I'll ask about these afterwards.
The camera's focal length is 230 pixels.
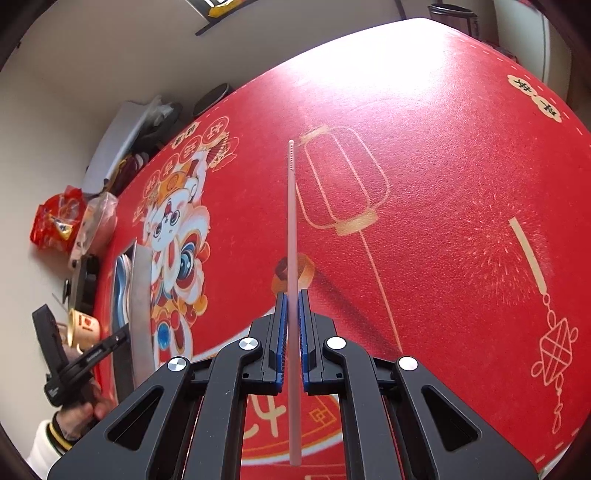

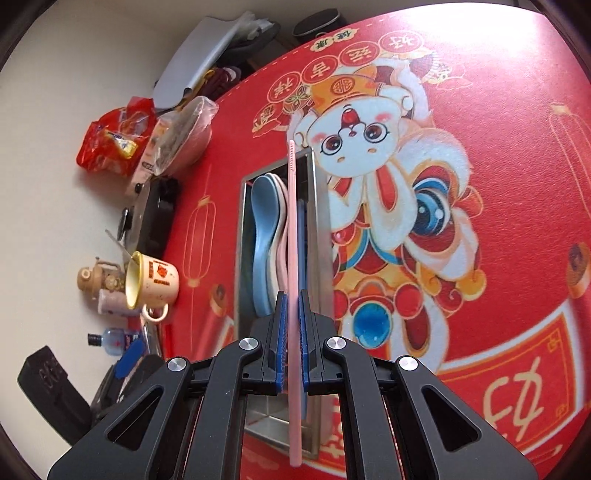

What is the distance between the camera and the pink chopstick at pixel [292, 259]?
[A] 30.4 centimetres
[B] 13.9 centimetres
[B] 13.9 centimetres

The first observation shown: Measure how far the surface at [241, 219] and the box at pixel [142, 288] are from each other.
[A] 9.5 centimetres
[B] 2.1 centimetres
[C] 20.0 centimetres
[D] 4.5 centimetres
[C] 20.0 centimetres

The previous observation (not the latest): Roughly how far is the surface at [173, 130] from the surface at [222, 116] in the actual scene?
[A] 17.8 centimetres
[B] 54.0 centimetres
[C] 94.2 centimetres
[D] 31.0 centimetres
[C] 94.2 centimetres

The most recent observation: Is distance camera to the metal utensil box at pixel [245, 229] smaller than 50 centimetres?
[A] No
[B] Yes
[B] Yes

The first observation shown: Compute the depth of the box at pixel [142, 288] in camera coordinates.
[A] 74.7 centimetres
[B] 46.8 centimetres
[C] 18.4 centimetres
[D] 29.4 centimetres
[D] 29.4 centimetres

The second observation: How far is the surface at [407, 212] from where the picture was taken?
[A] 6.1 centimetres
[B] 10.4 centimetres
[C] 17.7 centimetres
[C] 17.7 centimetres

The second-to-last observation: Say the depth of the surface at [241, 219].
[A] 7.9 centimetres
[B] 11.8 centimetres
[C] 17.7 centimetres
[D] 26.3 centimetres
[D] 26.3 centimetres

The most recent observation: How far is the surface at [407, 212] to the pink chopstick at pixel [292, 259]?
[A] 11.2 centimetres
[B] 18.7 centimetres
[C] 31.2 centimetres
[A] 11.2 centimetres

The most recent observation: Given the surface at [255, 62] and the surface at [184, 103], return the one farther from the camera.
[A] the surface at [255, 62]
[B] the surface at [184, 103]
[A] the surface at [255, 62]

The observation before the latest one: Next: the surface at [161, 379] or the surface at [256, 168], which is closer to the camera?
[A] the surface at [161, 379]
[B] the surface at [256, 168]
[A] the surface at [161, 379]

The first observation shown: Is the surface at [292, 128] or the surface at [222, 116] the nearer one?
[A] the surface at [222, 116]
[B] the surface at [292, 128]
[B] the surface at [292, 128]

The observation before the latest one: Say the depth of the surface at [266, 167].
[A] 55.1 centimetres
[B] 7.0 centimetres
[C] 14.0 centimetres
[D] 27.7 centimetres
[D] 27.7 centimetres

